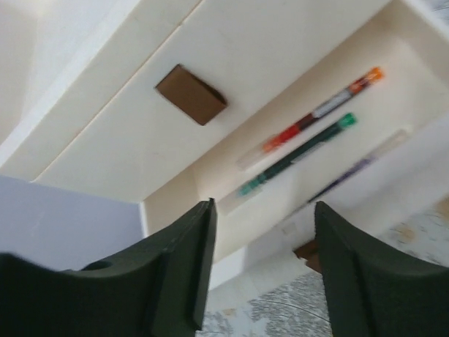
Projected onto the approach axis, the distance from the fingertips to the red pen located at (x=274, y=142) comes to 10.5 cm.
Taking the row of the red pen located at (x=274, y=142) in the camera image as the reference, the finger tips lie below it.
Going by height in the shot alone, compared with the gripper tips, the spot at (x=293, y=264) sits lower.
